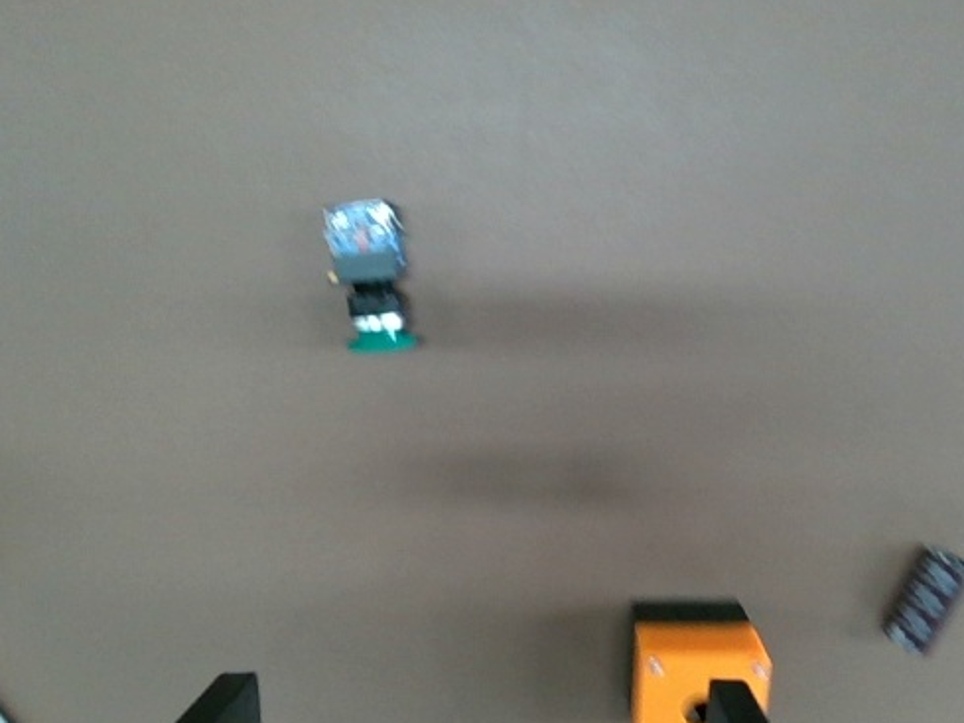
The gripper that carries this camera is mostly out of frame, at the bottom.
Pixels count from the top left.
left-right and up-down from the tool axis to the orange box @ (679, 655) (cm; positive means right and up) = (+9.2, -10.5)
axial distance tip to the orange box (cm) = 25.9
